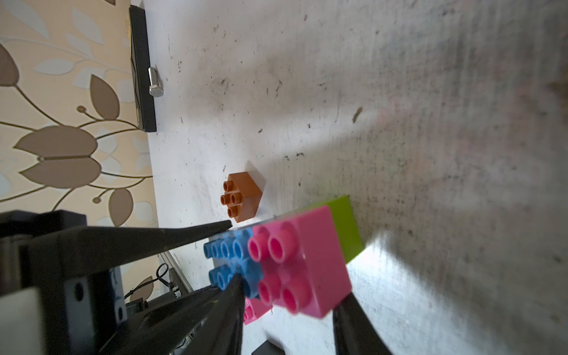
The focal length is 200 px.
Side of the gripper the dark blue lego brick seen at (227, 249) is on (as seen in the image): left
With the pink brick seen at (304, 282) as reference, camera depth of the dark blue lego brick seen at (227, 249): farther.
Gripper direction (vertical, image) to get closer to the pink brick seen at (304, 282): up.
